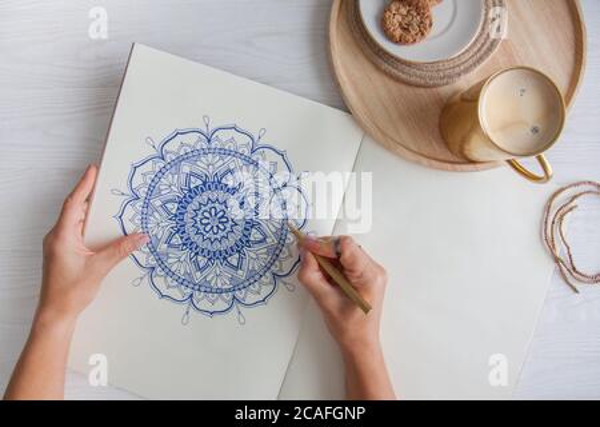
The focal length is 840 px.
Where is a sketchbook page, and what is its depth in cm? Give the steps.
Pixel: (206, 231)
Edges: (176, 396), (230, 76)
Apparent span = √((230 − 176)² + (396 − 76)²) = 325 px
Real span ≈ 27.5 cm
Distance from the camera = focal length × real span ÷ apparent span = 840 × 27.5 ÷ 325 = 71.1 cm
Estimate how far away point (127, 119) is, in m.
0.711
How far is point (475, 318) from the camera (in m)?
0.729
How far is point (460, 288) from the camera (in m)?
0.729
